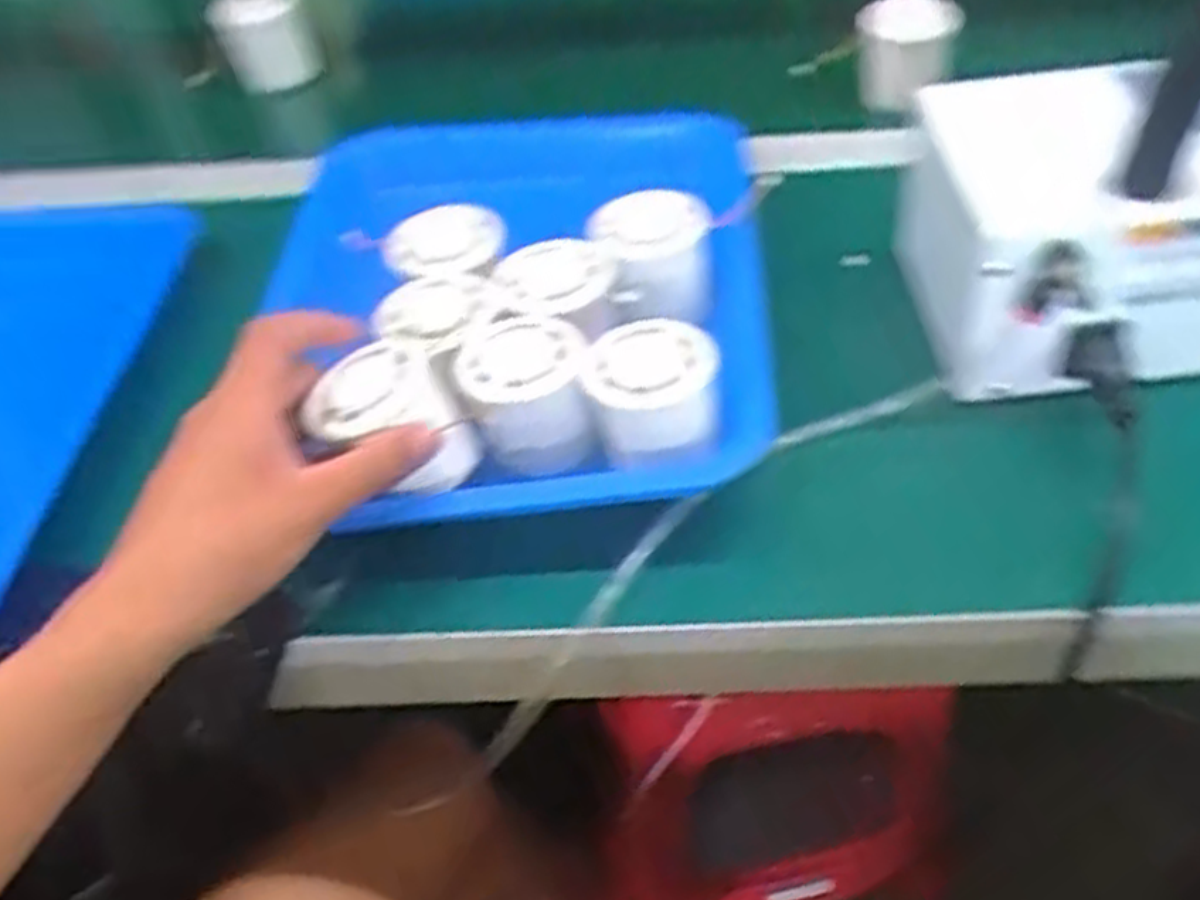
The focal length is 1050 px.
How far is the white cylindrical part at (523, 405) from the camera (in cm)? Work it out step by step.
Opposite edges: (527, 314), (527, 477)
True size ≈ 7.8 cm
Size in the image = 477 - 314 = 163 px
Depth = focal length · true size / size in the image = 1050 · 7.8 / 163 = 50.2 cm
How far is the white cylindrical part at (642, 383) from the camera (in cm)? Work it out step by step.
Opposite edges: (648, 319), (648, 463)
True size ≈ 6.6 cm
Size in the image = 463 - 319 = 144 px
Depth = focal length · true size / size in the image = 1050 · 6.6 / 144 = 48.1 cm
